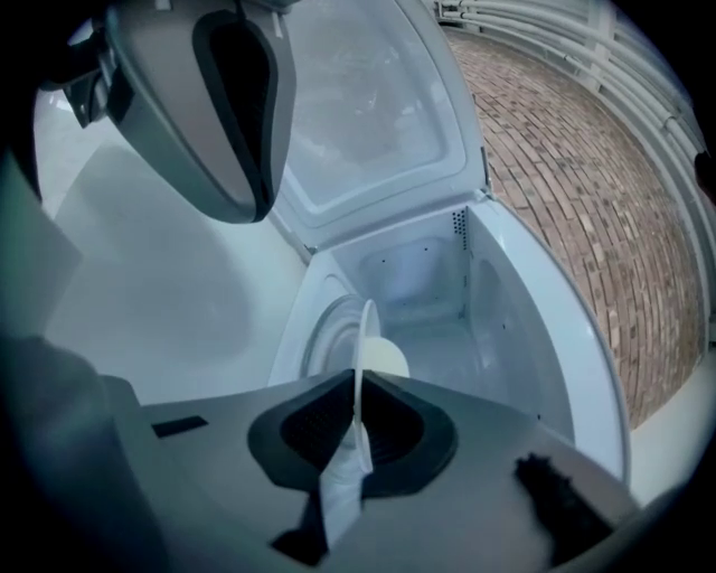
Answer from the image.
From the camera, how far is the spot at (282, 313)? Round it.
18 centimetres
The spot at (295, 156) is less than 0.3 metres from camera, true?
yes
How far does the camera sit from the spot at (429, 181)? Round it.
15 centimetres
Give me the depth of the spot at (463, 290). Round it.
25 centimetres
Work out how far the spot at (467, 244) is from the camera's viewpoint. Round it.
18 centimetres
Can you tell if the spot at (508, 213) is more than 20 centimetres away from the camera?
no
